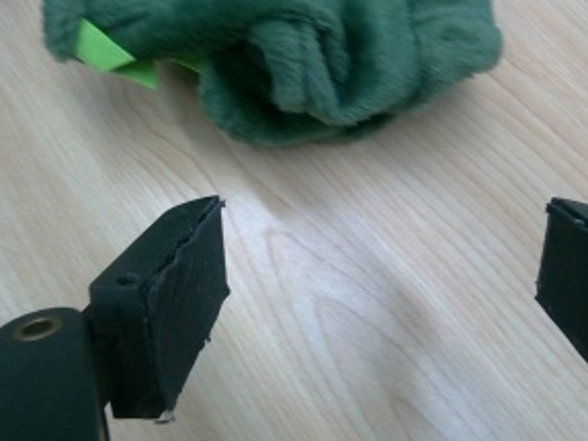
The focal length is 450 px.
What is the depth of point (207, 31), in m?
0.115
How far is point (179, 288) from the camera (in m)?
0.074
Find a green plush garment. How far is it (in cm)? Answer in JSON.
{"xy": [332, 33], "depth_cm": 12.0}
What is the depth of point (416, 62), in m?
0.134
